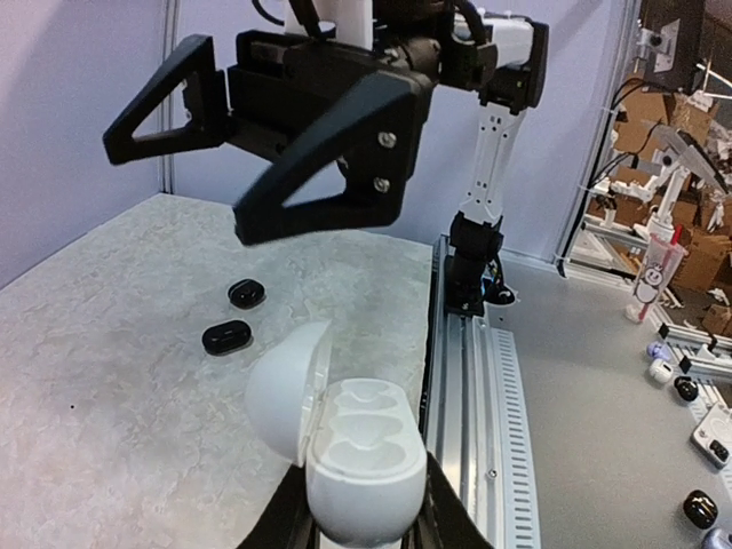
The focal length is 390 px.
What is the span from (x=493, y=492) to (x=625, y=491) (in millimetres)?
178

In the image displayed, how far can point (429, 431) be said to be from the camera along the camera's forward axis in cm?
40.9

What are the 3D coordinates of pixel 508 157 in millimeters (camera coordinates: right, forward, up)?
(207, 514, 159)

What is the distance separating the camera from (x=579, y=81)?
66.7 centimetres

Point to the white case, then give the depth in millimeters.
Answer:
(364, 452), 66 millimeters

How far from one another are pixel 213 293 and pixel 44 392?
0.30 metres

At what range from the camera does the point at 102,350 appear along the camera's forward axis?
42.3cm

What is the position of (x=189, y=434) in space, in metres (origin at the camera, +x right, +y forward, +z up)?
(-0.181, 0.354, -0.172)

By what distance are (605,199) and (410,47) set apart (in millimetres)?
1227

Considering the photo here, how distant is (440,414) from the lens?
0.43m

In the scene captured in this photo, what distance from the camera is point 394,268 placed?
28.66 inches

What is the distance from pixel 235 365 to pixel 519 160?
0.69 meters

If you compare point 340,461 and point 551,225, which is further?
point 551,225

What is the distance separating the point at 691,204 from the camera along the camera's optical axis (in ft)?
9.39

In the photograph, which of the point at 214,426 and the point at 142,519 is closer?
the point at 142,519

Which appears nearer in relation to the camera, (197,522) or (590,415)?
(197,522)

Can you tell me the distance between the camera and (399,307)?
61.8cm

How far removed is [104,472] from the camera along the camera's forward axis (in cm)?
28.7
